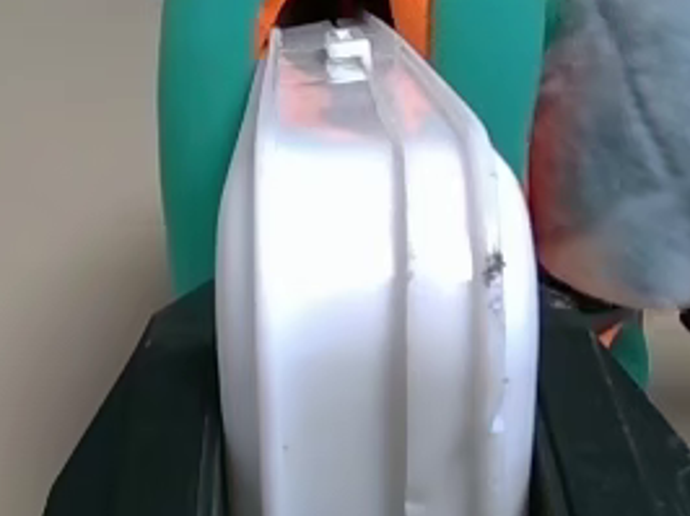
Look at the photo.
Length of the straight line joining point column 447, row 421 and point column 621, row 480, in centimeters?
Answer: 1.5 centimeters
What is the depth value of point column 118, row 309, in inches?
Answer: 17.9 inches
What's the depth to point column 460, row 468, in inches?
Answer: 3.4 inches
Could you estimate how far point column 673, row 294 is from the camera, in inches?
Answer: 8.1 inches
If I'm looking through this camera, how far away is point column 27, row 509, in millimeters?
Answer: 353 millimeters
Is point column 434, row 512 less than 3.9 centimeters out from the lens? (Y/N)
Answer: N
